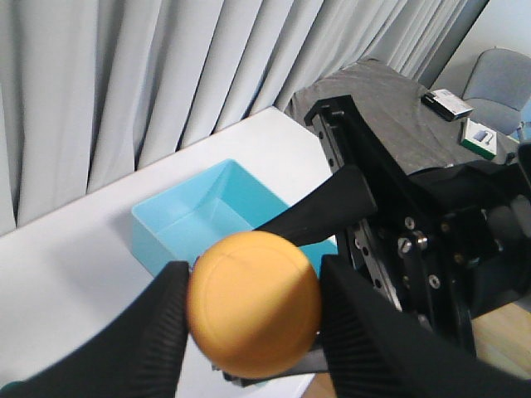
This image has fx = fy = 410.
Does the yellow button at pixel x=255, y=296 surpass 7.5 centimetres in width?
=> No
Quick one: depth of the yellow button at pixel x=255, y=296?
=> The camera is 10.8 centimetres from the yellow button at pixel x=255, y=296.
